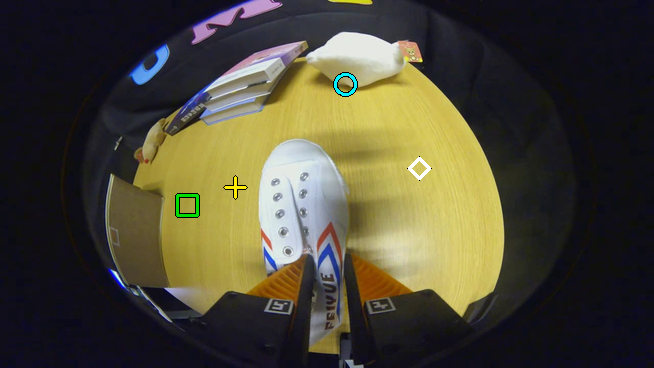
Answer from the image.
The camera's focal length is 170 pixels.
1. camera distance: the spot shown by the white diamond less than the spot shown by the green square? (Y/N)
Y
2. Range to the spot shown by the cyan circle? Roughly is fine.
About 247 millimetres
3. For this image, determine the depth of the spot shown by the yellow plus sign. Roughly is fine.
About 219 millimetres
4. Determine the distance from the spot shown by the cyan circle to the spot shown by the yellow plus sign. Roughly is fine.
About 276 millimetres
